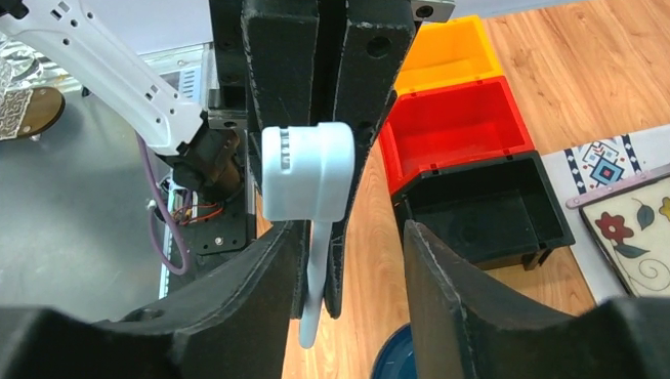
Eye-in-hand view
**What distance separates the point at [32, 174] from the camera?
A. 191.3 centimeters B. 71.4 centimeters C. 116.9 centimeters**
B

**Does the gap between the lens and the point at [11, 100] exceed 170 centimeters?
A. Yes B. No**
B

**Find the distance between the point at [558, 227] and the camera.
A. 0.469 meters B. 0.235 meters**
A

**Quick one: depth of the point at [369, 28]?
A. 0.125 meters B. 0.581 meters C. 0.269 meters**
A

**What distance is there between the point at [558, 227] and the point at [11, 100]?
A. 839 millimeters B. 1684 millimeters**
A

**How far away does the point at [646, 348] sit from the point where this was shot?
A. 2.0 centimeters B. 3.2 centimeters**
B

